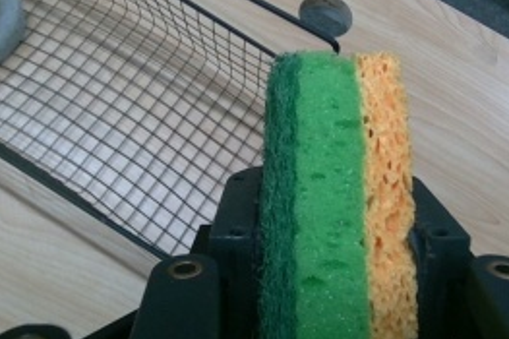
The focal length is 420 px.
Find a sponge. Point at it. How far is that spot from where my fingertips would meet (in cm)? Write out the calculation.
Where the fingertips would meet: pixel (316, 206), depth ≈ 11.2 cm
Sponge: pixel (337, 299), depth ≈ 7.0 cm
Forward = object depth - fingertip depth = 7.0 - 11.2 = -4.2 cm
Right of the fingertips ≈ 0.0 cm
Down from the fingertips ≈ 1.2 cm
Distance = sqrt(forward^2 + right^2 + down^2) = sqrt((-4.2)^2 + 0.0^2 + 1.2^2) = 4.4 cm
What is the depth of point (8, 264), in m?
0.27
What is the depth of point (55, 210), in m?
0.29
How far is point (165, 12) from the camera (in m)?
0.35
